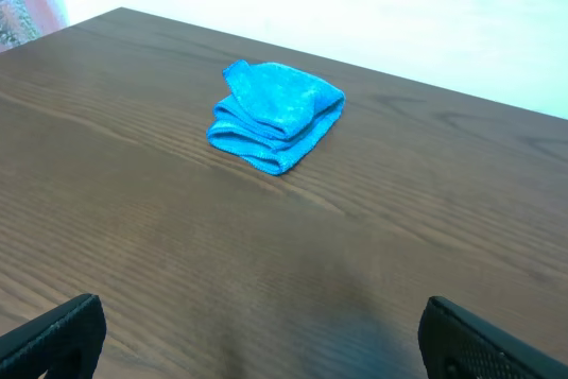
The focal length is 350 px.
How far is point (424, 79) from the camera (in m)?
0.554
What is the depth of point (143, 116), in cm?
41.0
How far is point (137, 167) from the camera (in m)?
0.345
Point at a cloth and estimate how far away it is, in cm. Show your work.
Location: (279, 112)
Edges: (228, 96), (320, 137)
Apparent size = sqrt((320 - 228)**2 + (137 - 96)**2) = 101 px
Physical size ~ 11.4 cm
Depth = focal length * physical size / apparent size = 350 * 11.4 / 101 = 39.5 cm
